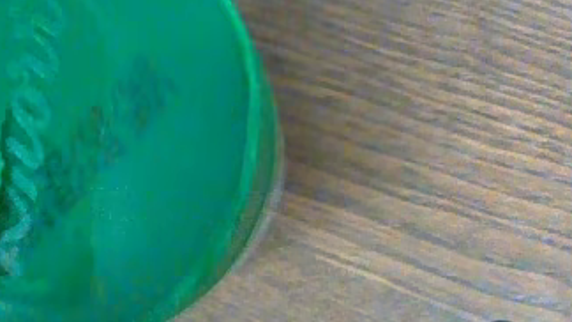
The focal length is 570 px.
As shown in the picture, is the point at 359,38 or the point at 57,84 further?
the point at 359,38

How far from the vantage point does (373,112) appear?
0.158m

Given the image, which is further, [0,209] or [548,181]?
[548,181]

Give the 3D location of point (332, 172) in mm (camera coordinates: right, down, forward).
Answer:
(12, 3, 157)

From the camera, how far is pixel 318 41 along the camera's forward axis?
0.160 meters

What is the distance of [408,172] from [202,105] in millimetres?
93

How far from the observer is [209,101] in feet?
0.245

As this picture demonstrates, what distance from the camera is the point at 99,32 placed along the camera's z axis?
0.246ft

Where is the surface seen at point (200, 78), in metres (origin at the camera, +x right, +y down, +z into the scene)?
(-0.011, -0.011, 0.075)

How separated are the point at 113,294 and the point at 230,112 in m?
0.028

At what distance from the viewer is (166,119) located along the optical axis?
0.074 meters

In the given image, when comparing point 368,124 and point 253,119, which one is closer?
point 253,119

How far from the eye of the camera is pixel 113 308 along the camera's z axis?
71 millimetres

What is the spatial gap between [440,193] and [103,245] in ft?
0.344

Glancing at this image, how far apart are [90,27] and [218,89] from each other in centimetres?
2.0

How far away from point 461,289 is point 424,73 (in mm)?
57

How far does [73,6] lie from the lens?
7.5 cm

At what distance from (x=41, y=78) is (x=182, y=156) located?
22mm

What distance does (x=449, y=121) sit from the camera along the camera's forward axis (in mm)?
157

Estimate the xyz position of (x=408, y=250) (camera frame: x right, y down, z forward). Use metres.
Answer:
(0.032, 0.023, 0.155)

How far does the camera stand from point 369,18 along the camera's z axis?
0.160m
